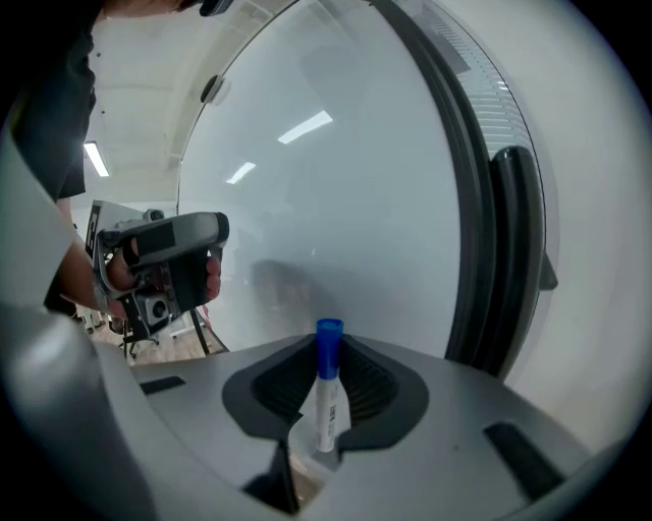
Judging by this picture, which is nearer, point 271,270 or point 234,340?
point 271,270

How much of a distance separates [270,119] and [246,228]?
15.1 centimetres

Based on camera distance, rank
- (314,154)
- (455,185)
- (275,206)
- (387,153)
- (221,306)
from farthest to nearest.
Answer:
(221,306) > (275,206) > (314,154) > (387,153) > (455,185)

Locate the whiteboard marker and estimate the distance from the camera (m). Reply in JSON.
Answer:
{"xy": [326, 392], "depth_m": 0.100}

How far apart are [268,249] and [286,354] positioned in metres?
0.130

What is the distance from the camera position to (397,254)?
0.095 metres

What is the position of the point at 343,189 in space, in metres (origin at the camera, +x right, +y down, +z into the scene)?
(0.012, -0.052, 0.111)

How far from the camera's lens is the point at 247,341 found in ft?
0.884

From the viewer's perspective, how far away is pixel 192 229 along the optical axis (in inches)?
3.31

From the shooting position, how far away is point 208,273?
0.387 ft

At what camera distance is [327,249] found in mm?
128

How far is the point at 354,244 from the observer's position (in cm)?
11.3

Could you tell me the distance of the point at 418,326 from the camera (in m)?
0.092

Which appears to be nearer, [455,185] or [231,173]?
[455,185]

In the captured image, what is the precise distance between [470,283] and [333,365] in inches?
4.11

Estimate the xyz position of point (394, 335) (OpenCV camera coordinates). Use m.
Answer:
(0.050, 0.058, 0.103)

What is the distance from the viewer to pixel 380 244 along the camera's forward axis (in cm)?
10.1

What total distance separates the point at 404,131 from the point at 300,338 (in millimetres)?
156
